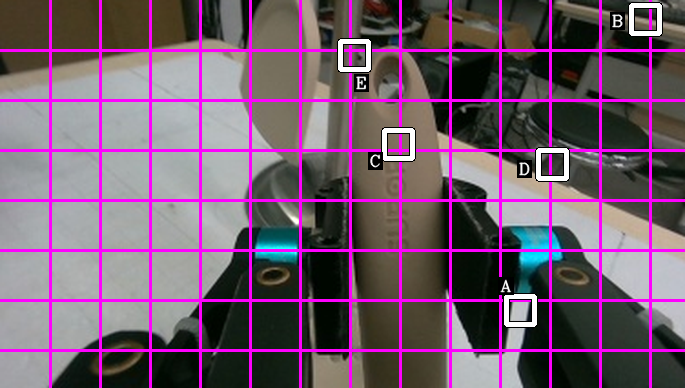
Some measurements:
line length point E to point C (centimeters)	19.1
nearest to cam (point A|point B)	point A
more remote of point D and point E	point D
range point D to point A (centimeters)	159.0
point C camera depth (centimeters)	9.0
